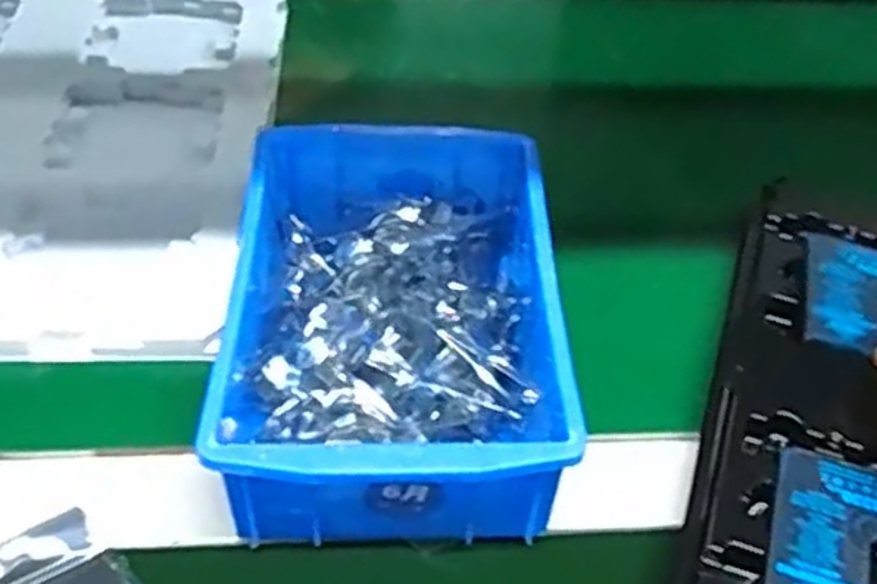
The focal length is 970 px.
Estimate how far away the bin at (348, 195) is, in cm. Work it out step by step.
Edge pixels: (390, 125), (390, 538)
True span ≈ 17.7 cm
Apparent span = 538 - 125 = 413 px
Depth = focal length · true span / apparent span = 970 · 17.7 / 413 = 41.6 cm
